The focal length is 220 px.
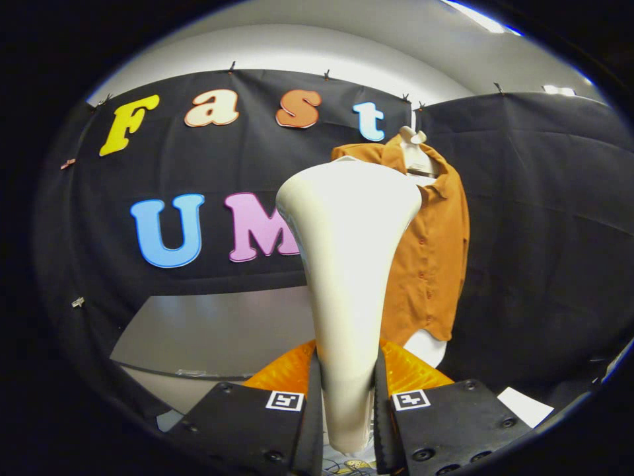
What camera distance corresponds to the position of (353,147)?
1.422 feet

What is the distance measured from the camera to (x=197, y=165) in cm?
72.6

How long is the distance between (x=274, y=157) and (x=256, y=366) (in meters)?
0.85

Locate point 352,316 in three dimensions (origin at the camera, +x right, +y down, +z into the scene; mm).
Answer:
(17, 45, 100)

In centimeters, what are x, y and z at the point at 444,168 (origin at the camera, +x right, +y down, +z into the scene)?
(32.4, -21.4, 46.9)

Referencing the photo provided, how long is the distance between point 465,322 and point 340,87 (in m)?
1.59

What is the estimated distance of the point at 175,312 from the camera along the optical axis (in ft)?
1.32

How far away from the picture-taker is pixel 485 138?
2.479ft

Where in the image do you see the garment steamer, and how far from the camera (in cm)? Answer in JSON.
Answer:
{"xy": [347, 264], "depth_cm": 10.2}

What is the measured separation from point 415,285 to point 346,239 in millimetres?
434

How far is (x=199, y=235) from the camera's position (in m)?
0.78

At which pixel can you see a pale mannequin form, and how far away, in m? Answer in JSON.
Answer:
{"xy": [415, 155], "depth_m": 0.464}

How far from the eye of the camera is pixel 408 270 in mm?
453

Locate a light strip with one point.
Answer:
[479,16]

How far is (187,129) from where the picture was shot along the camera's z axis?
2.174 ft

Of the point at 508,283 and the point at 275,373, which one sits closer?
the point at 275,373

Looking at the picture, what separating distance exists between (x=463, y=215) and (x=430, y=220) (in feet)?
0.53

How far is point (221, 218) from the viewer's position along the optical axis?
810 millimetres

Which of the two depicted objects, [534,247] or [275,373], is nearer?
[275,373]

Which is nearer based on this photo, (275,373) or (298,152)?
(275,373)
